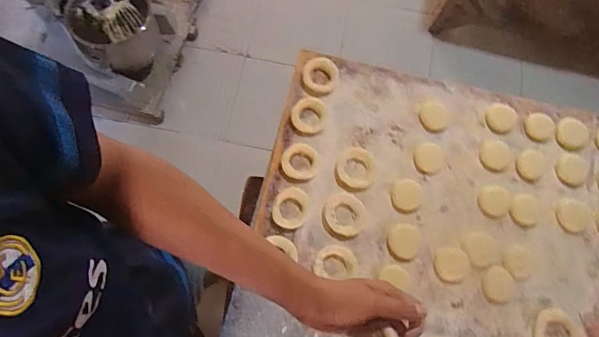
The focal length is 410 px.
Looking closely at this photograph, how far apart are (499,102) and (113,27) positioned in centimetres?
131.5

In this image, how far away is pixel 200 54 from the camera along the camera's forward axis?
177.5cm

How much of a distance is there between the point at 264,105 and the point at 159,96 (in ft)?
1.347

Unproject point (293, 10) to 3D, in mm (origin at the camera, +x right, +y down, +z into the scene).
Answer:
(-27, -694, 1801)

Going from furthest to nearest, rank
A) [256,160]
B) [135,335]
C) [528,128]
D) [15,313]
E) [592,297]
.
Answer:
[256,160], [528,128], [592,297], [135,335], [15,313]

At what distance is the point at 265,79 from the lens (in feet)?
5.741

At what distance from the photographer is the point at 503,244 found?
0.663 m

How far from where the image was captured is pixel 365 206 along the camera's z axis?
0.672 meters

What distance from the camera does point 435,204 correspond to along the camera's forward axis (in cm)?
68.1

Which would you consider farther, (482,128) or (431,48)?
(431,48)

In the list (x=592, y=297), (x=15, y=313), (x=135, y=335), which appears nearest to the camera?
(x=15, y=313)

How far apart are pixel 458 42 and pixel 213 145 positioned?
3.904 ft

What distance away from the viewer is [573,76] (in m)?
1.837

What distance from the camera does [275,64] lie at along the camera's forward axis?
1.763 meters

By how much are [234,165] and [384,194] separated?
104.9 centimetres

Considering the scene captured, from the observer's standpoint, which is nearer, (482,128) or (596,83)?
(482,128)

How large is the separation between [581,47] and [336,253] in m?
1.739

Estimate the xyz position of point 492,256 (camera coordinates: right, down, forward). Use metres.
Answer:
(0.306, 0.140, 0.656)

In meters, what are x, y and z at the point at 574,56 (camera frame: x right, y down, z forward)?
(1.204, -0.492, 1.796)

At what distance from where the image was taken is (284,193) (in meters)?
0.668

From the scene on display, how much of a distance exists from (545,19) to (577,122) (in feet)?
4.258

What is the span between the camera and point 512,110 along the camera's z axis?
2.403 feet

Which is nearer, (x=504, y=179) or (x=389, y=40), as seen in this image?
(x=504, y=179)
